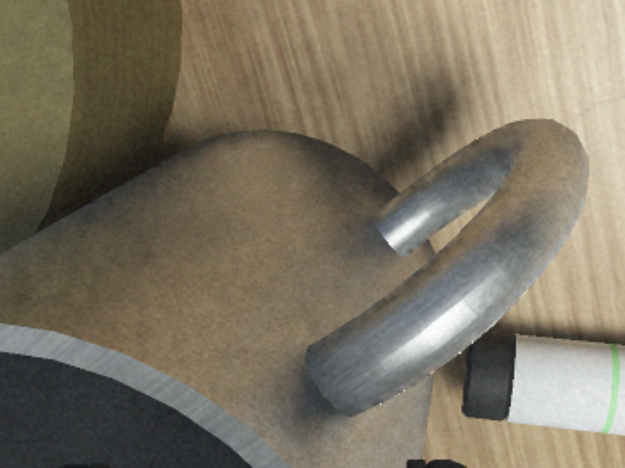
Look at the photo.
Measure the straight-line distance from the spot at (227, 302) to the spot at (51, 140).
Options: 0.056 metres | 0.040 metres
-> 0.056 metres
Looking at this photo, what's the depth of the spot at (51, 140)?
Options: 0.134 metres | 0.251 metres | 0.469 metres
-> 0.134 metres
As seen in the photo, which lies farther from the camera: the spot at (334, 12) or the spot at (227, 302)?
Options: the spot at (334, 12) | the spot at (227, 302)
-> the spot at (334, 12)
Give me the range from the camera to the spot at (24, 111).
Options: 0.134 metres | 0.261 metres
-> 0.134 metres
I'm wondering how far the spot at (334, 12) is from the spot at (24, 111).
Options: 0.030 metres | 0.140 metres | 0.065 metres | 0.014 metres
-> 0.065 metres
